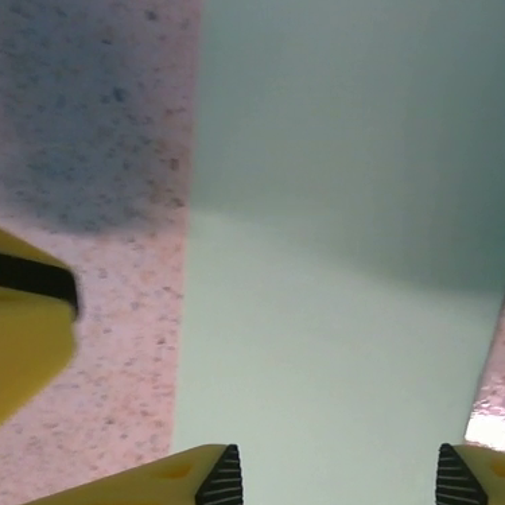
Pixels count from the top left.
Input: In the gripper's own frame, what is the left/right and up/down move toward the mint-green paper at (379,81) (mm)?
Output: Go 10 millimetres right and 58 millimetres up.
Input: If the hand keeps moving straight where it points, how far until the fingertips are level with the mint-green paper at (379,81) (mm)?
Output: The mint-green paper at (379,81): 65 millimetres.
